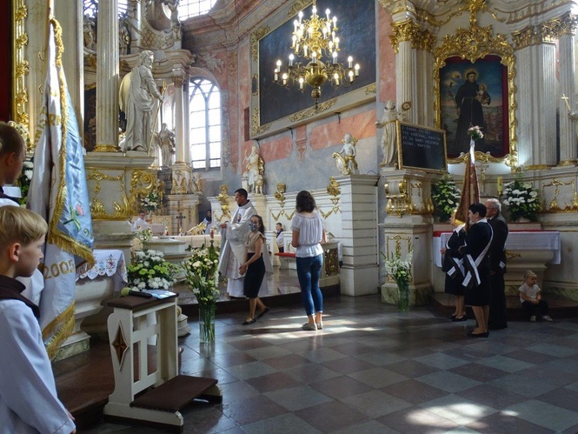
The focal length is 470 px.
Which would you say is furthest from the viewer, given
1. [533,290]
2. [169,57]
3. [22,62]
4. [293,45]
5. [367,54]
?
[169,57]

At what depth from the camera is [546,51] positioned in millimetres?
8811

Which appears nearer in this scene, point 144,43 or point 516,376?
point 516,376

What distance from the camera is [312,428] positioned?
10.8 feet

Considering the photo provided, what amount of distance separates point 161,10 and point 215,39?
2598 mm

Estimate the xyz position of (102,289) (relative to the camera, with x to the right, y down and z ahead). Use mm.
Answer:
(-1923, 743, 4830)

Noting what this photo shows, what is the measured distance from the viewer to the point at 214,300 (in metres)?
5.52

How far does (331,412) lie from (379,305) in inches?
184

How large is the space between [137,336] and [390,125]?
6.38m

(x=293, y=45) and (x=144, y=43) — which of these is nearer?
(x=293, y=45)

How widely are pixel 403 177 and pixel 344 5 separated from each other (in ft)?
18.8

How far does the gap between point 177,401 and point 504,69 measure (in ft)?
29.2

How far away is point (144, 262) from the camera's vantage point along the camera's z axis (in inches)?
197

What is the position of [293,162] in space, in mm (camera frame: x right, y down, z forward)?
(134, -1692, 14524)

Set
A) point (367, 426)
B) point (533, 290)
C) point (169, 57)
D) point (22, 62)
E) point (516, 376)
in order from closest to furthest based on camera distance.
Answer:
point (367, 426) < point (516, 376) < point (22, 62) < point (533, 290) < point (169, 57)

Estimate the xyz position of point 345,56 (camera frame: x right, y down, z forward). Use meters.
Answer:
(1.41, -4.03, 11.77)

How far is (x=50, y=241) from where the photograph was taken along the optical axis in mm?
3456

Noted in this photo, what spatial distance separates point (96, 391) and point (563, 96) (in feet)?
29.3

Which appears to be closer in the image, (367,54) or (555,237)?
(555,237)

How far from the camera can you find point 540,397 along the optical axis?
3.82 metres

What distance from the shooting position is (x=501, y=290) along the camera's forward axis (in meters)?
6.30

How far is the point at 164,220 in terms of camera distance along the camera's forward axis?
55.1ft

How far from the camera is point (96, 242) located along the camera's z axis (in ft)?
17.3
